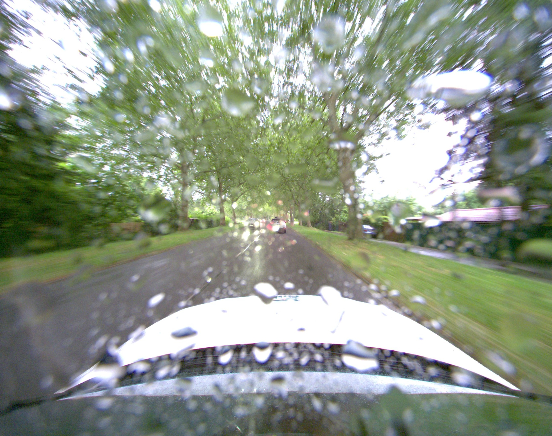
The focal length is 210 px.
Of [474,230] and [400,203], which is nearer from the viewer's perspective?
[474,230]

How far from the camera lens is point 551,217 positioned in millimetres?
7610

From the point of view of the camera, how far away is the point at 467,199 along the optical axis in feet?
137

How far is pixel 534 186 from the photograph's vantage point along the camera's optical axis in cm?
732

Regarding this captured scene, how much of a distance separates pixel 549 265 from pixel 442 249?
15.1 feet

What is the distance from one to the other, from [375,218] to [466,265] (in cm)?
1734

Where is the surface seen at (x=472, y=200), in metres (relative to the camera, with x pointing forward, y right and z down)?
(41.38, 38.54, -3.25)

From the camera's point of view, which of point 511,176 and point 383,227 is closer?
point 511,176

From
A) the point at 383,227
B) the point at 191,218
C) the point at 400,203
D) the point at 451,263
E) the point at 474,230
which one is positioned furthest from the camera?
the point at 191,218

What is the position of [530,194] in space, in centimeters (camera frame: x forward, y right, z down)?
(741, 901, -78)

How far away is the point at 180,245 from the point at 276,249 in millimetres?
5590

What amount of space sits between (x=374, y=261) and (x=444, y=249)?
29.2 feet

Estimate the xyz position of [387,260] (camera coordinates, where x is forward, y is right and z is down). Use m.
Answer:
(6.76, 3.52, 1.42)

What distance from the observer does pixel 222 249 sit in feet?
33.1

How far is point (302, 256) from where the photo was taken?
7.97 m

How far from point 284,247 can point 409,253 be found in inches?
214

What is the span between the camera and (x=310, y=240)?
1358cm

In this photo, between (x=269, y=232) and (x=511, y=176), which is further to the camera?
(x=269, y=232)

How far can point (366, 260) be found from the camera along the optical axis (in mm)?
6554

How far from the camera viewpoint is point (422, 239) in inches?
616

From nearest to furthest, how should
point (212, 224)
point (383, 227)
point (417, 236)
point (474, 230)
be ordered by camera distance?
point (474, 230) → point (417, 236) → point (383, 227) → point (212, 224)

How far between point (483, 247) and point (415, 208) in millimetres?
14535

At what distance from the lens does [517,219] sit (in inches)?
388
